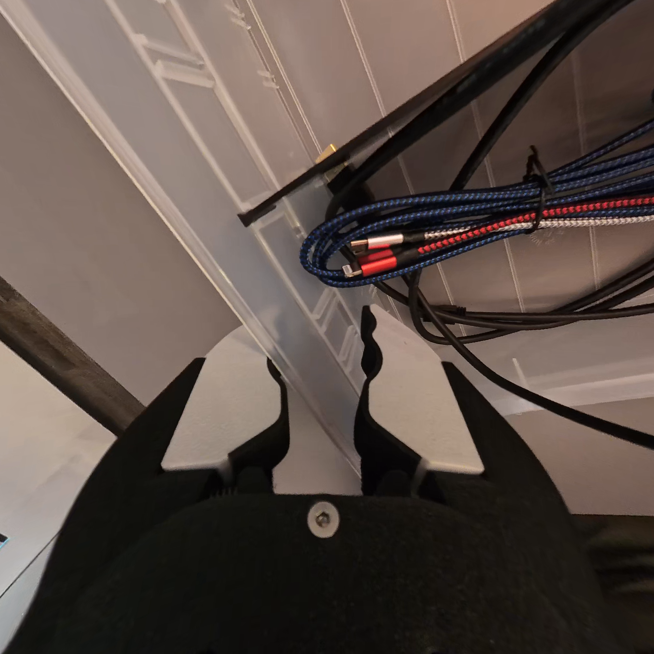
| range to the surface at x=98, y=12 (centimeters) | 7 |
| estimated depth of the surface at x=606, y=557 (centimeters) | 29 |
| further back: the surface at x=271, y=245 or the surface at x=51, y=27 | surface at x=271, y=245 |
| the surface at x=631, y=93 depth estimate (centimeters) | 11 |
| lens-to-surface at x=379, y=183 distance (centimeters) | 15 |
